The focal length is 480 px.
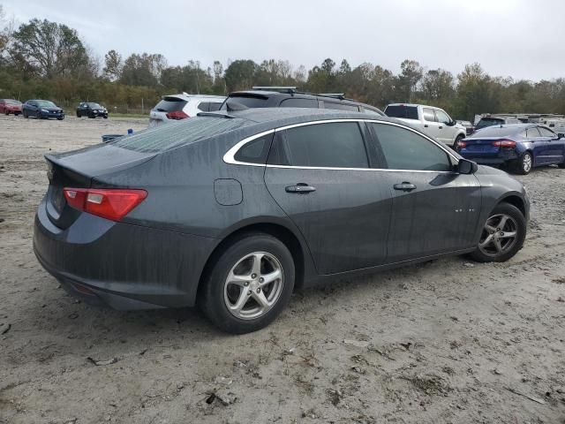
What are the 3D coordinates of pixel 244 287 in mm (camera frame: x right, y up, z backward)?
(-260, -523, -3307)

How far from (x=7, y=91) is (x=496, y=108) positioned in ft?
183

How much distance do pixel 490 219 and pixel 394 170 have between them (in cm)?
161

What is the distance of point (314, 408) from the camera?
2.63m

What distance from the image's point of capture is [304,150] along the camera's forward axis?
3.66 metres

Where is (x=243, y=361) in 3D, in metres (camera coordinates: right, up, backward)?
(-0.25, -0.96, -3.06)

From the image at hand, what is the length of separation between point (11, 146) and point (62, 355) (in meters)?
14.1

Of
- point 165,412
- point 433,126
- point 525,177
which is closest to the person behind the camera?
point 165,412

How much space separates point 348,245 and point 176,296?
1432 mm

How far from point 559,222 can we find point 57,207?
7.02 metres

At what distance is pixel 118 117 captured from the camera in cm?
5116

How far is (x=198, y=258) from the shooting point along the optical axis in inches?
120

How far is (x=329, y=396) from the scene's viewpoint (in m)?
2.74

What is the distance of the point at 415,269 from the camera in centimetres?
488

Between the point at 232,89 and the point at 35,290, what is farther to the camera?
the point at 232,89

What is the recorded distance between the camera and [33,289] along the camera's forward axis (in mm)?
4016

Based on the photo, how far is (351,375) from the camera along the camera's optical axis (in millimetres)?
2947

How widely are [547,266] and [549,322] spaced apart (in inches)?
61.0

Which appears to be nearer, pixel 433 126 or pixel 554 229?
pixel 554 229

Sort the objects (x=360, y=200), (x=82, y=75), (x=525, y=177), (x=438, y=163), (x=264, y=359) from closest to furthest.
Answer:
(x=264, y=359), (x=360, y=200), (x=438, y=163), (x=525, y=177), (x=82, y=75)

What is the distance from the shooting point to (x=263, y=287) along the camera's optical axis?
3.42 meters

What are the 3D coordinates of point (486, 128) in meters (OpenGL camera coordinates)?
(5.92, 2.42, -13.81)

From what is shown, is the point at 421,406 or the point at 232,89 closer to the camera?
the point at 421,406
